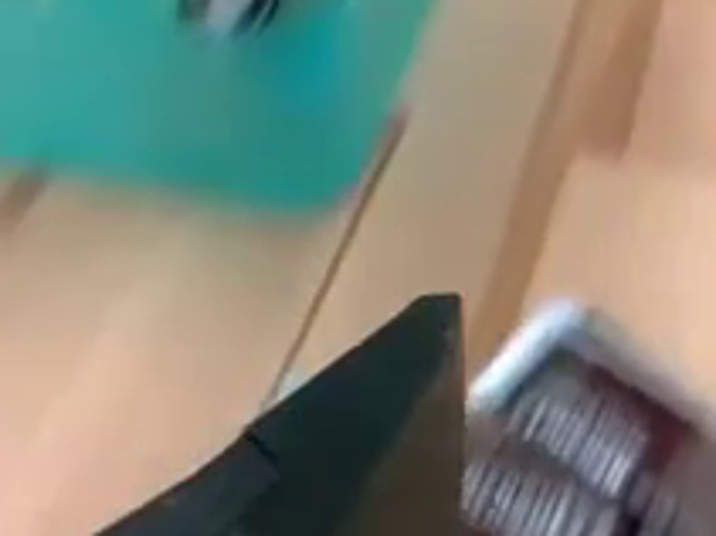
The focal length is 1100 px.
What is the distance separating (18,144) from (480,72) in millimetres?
116

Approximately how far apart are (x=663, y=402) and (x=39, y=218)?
0.506ft

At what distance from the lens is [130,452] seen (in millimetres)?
237

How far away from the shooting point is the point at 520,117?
0.282m

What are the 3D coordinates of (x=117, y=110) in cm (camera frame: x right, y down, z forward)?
(-5.2, -3.5, 25.1)

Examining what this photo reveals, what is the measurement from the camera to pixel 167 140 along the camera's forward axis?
0.257 metres

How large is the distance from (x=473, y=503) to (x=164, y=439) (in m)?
0.067

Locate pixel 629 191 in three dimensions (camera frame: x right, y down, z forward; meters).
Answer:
(0.067, -0.019, 0.263)

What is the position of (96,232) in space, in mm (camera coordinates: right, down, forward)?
(-60, -9, 273)

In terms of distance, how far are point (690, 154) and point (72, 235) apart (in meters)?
0.151

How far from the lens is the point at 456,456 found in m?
0.095

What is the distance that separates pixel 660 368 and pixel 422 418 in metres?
0.162

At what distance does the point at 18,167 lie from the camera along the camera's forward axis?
0.287m

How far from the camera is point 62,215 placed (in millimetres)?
277

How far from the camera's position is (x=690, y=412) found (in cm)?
21.5

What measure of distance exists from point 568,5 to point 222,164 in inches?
4.51

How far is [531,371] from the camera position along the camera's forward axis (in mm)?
231

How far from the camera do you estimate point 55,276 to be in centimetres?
26.7
